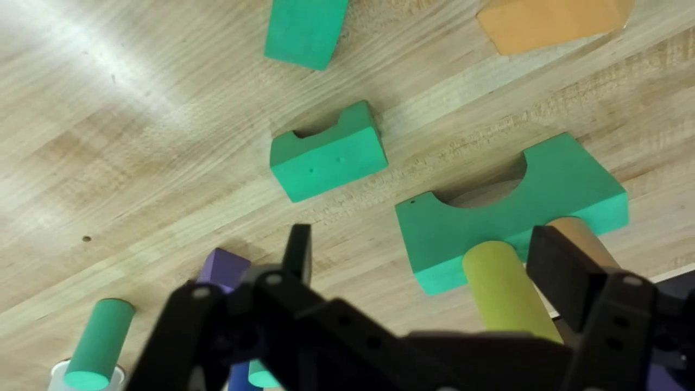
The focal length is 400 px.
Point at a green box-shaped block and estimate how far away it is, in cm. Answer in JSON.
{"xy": [305, 25], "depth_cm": 20.7}
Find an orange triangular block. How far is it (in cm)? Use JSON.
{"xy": [527, 25], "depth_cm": 23.8}
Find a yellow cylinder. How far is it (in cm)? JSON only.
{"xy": [512, 310], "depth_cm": 24.0}
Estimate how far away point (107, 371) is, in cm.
35.9
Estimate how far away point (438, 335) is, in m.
0.095
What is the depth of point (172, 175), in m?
0.307
